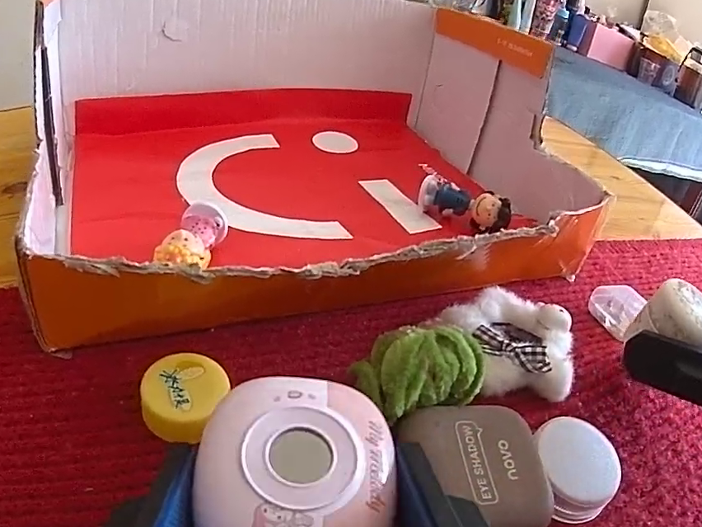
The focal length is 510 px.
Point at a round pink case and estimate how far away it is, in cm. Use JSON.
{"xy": [296, 456], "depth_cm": 10.7}
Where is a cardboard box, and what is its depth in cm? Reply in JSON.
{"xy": [470, 77], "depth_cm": 31.4}
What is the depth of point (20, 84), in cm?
101.6
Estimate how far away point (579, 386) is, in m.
0.20
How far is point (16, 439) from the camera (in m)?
0.15
